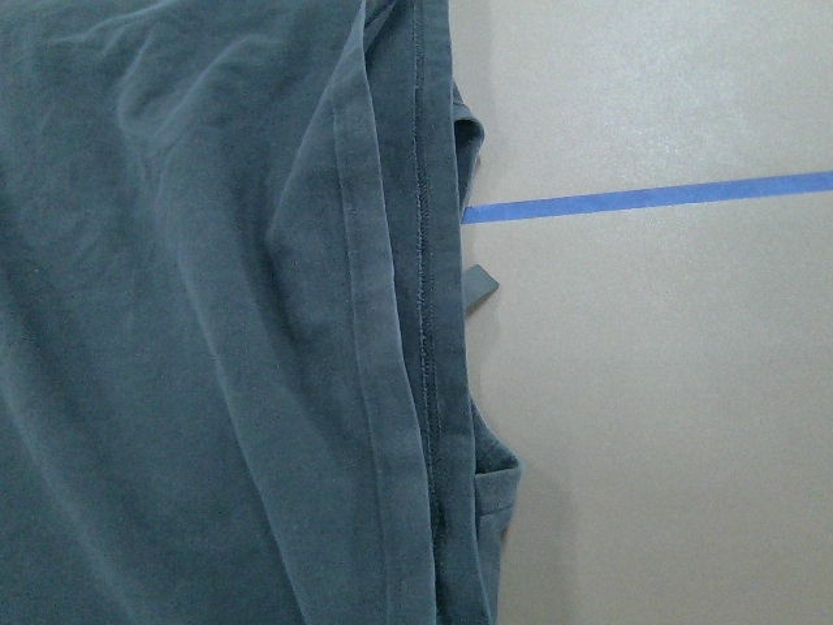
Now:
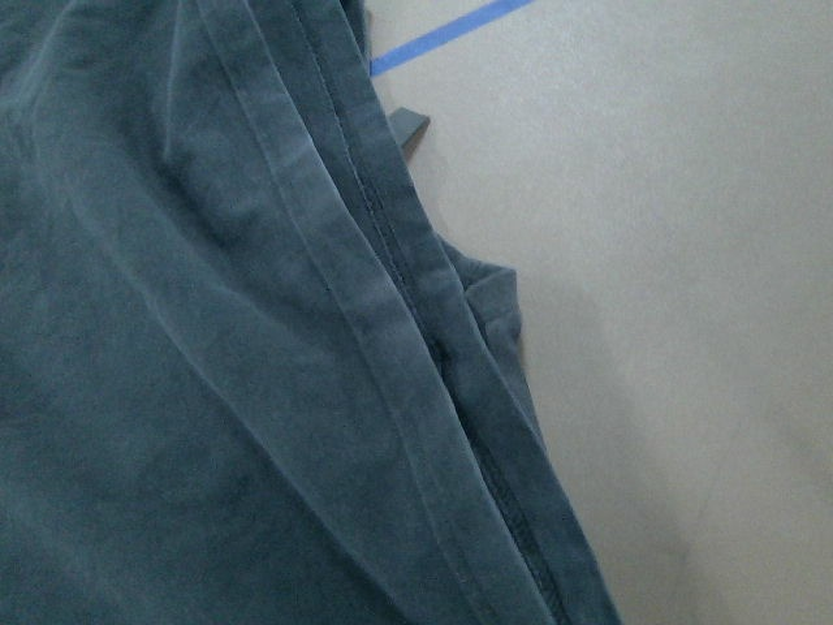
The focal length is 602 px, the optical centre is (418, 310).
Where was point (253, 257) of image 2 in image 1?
[314, 363]
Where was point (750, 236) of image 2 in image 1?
[725, 509]
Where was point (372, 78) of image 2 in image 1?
[462, 226]
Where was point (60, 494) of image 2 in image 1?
[104, 501]
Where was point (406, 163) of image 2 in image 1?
[466, 321]
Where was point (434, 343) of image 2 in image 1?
[437, 504]
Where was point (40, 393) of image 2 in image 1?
[109, 407]
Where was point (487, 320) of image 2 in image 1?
[484, 512]
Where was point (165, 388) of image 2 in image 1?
[211, 446]
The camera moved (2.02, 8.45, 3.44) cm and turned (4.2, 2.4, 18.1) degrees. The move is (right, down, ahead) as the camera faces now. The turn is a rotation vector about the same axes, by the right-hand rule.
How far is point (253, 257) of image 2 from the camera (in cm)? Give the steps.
Match in image 1: (314, 363)
Lens distortion: small
Without the rotation = (314, 363) rotated by (-4.2, -2.4, -18.1) degrees = (316, 442)
Parallax in y = 442 − 257 = 185 px
Pixels from centre = 442 − 310 = 132 px
Depth = (focal length × move down − pixels from centre × move ahead) ÷ parallax = (602 × 8.45 − 132 × 3.44) ÷ 185 = (5086.9 − 454.08) ÷ 185 = 4632.82 ÷ 185 = 25.0 cm
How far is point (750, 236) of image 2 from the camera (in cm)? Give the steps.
Match in image 1: (725, 509)
Lens distortion: small
Without the rotation = (725, 509) rotated by (-4.2, -2.4, -18.1) degrees = (753, 451)
Parallax in y = 451 − 236 = 215 px
Pixels from centre = 451 − 310 = 141 px
Depth = (focal length × move down − pixels from centre × move ahead) ÷ parallax = (602 × 8.45 − 141 × 3.44) ÷ 215 = (5086.9 − 485.04) ÷ 215 = 4601.86 ÷ 215 = 21.4 cm
